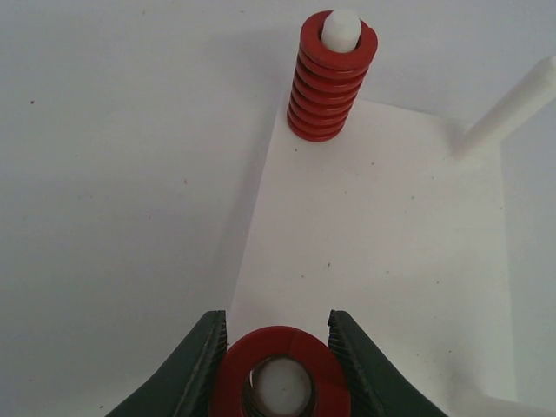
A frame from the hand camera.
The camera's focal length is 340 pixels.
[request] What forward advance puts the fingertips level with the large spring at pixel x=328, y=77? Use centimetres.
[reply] It's 6.7 cm.
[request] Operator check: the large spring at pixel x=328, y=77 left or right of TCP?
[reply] That's right.
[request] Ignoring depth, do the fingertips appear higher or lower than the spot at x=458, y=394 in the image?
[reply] The fingertips are higher in the image.
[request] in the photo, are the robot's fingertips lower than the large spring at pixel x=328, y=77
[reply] Yes.
